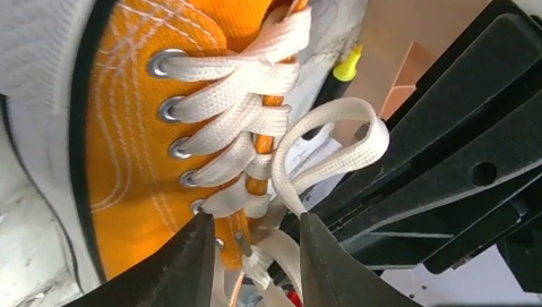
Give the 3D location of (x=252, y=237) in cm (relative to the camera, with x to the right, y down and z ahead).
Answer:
(-0.6, 2.9, 17.1)

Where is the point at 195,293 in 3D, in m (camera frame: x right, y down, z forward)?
(-0.016, 0.030, 0.104)

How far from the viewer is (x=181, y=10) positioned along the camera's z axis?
0.10 metres

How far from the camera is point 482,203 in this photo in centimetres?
19.0

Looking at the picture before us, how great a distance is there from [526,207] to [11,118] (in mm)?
183

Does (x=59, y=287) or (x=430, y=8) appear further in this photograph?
(x=430, y=8)

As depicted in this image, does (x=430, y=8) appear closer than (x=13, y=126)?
No

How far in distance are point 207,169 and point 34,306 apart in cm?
13.5

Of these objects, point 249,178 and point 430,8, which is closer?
point 249,178

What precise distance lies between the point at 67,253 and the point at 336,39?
23.0 centimetres

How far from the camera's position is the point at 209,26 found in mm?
108

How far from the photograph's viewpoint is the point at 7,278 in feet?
0.62

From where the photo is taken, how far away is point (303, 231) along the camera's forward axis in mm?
126

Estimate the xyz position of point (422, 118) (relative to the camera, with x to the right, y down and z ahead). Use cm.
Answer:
(5.5, -1.3, 17.7)

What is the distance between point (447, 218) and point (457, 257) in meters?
0.02

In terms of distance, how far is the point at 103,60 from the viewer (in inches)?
4.07

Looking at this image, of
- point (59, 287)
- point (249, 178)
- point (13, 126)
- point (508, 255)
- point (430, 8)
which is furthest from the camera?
point (430, 8)

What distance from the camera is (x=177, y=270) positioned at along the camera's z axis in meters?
0.10

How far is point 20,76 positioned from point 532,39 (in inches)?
6.10

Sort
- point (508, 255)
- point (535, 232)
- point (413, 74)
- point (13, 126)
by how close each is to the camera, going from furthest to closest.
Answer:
point (413, 74)
point (508, 255)
point (535, 232)
point (13, 126)

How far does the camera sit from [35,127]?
11.9 centimetres

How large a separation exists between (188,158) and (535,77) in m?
0.12

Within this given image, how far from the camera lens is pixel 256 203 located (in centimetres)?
16.6
